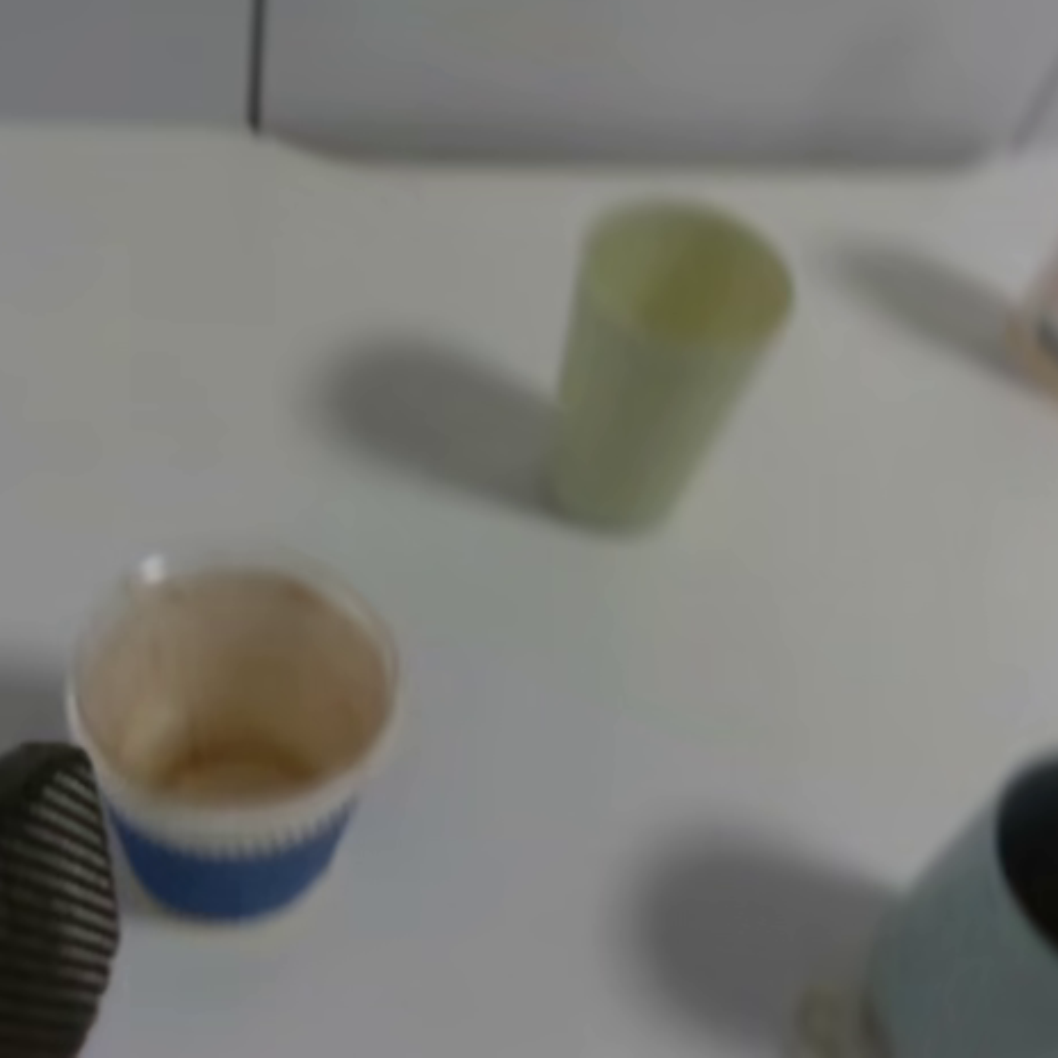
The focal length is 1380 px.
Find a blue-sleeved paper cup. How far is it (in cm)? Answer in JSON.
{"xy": [231, 698], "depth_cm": 35.6}
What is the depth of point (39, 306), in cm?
50.5
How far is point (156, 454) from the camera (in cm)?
46.8
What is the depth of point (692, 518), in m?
0.495
